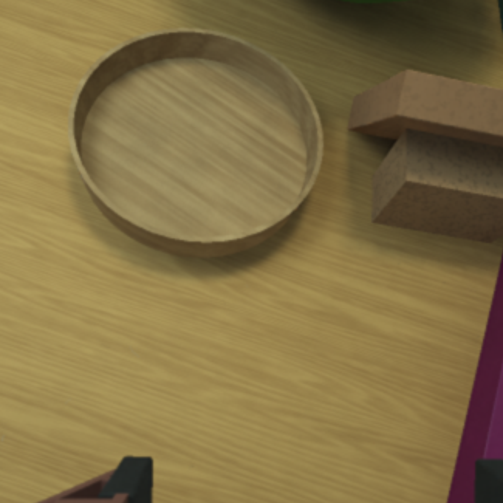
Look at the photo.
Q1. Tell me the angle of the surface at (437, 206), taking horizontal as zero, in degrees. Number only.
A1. 90

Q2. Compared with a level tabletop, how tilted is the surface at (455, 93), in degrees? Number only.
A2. 33

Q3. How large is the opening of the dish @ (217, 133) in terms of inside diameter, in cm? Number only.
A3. 13.0

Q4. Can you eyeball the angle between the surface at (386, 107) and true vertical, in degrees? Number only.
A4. 0

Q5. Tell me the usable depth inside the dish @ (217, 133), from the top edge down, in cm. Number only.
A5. 1.8

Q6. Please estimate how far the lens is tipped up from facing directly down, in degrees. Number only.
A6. 26

